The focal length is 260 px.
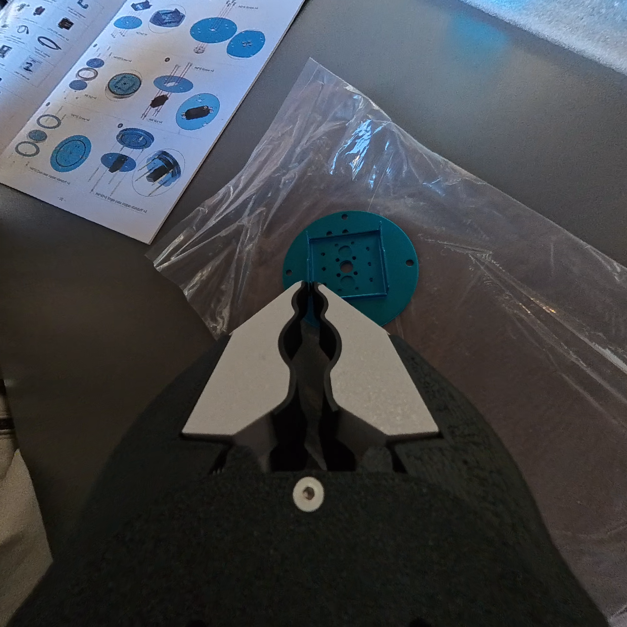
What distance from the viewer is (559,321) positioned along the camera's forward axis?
0.130 metres

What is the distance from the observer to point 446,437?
0.063 m

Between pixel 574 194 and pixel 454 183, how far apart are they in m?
0.063

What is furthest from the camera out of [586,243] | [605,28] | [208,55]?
[208,55]

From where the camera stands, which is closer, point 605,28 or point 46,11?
point 605,28

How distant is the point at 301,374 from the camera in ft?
0.476

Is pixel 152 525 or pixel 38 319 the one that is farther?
pixel 38 319

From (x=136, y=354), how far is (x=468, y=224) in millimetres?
217

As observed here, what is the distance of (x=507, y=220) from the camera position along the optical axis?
14.7cm

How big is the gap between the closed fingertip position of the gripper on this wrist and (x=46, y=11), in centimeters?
41.9

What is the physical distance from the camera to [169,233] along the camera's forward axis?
18.6cm

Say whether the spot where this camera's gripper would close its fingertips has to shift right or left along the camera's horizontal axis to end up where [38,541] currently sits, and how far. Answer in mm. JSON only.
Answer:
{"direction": "left", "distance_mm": 150}

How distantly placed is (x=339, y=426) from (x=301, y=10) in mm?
344

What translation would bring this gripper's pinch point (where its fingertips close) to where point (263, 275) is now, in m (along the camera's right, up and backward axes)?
(-0.031, 0.009, -0.015)

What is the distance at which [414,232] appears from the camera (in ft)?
0.517

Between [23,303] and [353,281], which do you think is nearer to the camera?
[353,281]

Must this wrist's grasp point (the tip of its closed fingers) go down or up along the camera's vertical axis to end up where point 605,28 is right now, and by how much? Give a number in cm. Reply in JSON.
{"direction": "up", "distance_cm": 16.9}

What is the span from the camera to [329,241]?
164 millimetres

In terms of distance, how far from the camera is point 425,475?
0.183ft

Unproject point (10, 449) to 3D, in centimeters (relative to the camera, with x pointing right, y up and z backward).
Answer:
(-18.8, -8.5, -16.4)

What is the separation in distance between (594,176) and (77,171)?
0.370 m

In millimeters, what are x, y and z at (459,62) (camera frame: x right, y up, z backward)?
(104, 179, -188)

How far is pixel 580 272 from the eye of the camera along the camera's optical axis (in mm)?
134

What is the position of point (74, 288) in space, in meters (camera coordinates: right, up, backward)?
(-0.174, 0.018, -0.191)

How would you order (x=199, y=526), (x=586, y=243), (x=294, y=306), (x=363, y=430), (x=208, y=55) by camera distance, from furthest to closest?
1. (x=208, y=55)
2. (x=586, y=243)
3. (x=294, y=306)
4. (x=363, y=430)
5. (x=199, y=526)

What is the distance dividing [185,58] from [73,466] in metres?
0.336

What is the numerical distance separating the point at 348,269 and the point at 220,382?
10.5 cm
